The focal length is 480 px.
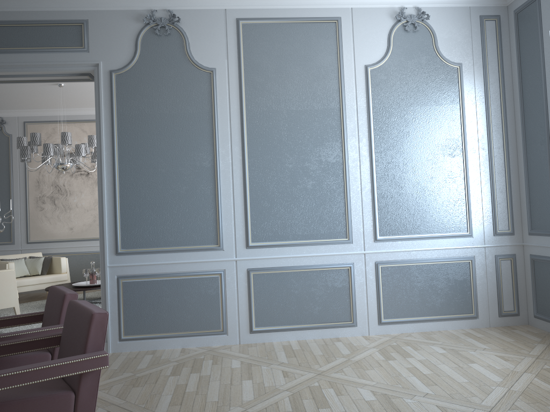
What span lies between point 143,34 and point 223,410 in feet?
9.26

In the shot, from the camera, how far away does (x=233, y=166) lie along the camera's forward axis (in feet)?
12.4

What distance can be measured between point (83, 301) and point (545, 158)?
3339 mm

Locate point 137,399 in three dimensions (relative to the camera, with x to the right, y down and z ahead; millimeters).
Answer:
(-766, 1126, 2647)

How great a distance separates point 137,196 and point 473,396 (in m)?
2.64

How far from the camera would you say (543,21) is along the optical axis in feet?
11.7

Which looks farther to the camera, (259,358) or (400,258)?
(400,258)

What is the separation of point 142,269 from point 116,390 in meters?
1.04

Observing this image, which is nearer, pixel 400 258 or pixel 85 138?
pixel 400 258

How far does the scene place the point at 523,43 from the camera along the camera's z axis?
12.5ft

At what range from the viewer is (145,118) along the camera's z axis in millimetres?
3725

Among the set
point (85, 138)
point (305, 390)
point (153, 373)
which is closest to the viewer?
point (305, 390)

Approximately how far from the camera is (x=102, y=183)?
12.0 feet

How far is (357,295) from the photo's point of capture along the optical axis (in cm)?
380

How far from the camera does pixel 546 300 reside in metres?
3.66

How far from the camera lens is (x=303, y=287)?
3768 mm

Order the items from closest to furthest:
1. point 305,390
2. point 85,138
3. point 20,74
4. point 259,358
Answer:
point 305,390 < point 259,358 < point 20,74 < point 85,138

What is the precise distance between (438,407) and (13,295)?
4387mm

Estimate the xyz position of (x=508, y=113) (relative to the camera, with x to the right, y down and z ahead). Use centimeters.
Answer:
(194, -70, 397)

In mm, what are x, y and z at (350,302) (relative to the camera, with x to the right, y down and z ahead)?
(602, 839, 3798)

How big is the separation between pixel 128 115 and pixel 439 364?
9.35ft

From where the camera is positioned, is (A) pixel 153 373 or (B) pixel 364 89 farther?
(B) pixel 364 89

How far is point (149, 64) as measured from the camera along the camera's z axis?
3745 mm
